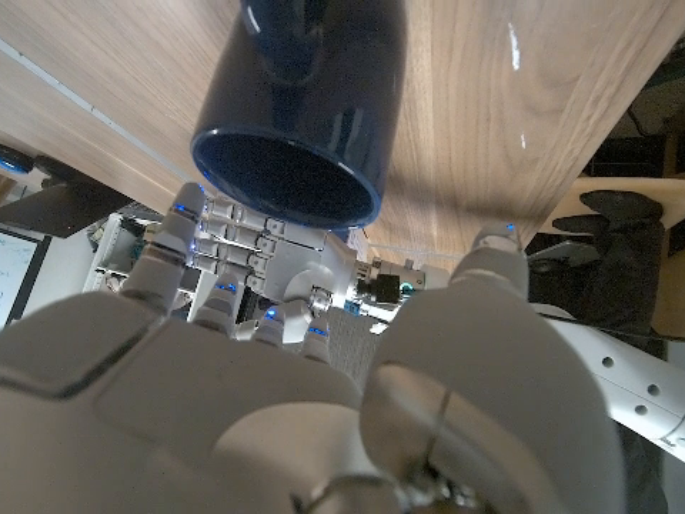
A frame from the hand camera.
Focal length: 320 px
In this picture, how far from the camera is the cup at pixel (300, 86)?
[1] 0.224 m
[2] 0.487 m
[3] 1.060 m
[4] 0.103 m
[4]
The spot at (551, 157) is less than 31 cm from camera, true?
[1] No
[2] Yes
[2]
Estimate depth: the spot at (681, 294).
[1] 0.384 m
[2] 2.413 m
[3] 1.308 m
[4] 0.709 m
[3]
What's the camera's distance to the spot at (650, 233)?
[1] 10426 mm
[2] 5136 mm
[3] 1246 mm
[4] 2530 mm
[3]
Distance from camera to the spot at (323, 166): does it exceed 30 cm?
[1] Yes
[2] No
[2]
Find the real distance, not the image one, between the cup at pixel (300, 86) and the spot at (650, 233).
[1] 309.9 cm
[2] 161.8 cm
[2]
